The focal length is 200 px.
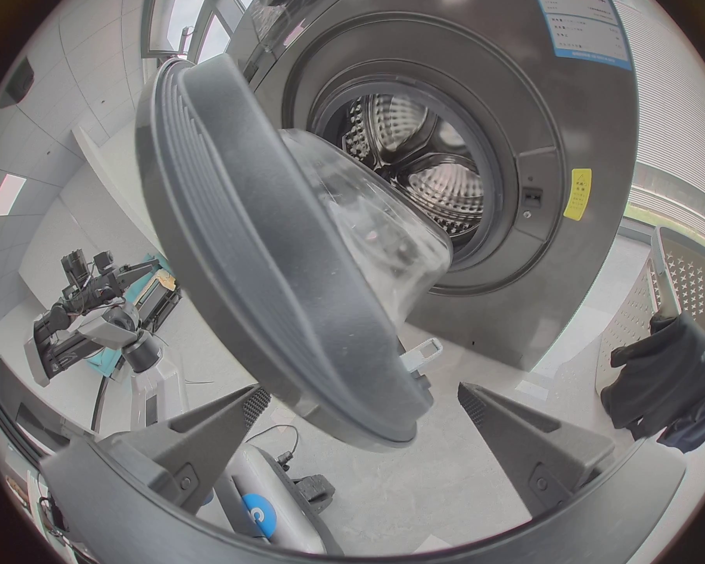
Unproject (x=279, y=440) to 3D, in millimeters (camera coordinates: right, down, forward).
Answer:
(-247, 529, 547)

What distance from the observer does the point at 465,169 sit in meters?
0.425

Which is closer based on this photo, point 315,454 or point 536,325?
point 536,325

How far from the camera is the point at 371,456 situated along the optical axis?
42.7 cm

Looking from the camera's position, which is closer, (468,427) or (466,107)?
(466,107)

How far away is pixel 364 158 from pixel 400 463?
85.1cm

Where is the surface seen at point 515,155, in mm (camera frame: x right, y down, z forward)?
(155, -122, 139)

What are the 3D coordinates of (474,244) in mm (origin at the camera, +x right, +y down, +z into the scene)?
(171, -53, 254)

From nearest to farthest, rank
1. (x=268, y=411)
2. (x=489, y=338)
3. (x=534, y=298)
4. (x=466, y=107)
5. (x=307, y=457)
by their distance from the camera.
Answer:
(x=466, y=107) → (x=534, y=298) → (x=489, y=338) → (x=307, y=457) → (x=268, y=411)

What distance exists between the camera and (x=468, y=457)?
33.3 cm

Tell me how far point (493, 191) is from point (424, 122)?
355 mm

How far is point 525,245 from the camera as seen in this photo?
0.199 meters

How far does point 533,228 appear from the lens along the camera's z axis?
17.7cm

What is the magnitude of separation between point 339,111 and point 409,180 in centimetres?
40.2

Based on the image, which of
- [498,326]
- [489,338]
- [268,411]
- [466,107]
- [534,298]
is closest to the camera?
[466,107]

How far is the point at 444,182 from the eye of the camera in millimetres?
485

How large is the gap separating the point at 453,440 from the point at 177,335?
2.059 m

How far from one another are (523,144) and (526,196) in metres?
0.056

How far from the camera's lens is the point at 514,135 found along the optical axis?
0.126 metres

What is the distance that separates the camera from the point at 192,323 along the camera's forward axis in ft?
4.578

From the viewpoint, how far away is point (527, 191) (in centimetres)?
15.5

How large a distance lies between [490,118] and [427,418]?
23.49 inches
